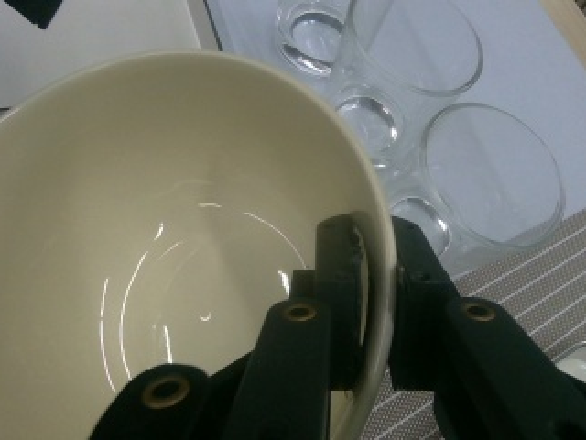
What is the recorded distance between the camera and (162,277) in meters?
0.155

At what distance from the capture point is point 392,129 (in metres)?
0.265

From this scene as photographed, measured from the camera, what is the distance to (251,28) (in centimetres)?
28.2

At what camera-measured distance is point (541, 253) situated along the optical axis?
25.9 centimetres

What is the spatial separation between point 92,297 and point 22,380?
35mm

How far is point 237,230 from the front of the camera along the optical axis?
0.159m

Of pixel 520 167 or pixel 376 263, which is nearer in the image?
pixel 376 263

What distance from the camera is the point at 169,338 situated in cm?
14.8

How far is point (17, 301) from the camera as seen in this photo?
0.115 m

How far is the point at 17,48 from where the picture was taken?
238 millimetres

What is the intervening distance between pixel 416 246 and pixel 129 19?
25.6cm

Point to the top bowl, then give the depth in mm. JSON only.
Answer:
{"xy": [123, 275], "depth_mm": 149}

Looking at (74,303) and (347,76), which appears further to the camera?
(347,76)

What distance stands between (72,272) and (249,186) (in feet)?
0.211

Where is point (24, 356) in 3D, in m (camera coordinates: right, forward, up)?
(-0.071, 0.111, -0.036)

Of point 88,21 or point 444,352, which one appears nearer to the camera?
point 444,352

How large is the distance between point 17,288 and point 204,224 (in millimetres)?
63

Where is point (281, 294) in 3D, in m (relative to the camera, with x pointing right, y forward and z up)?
(-0.004, 0.156, -0.029)
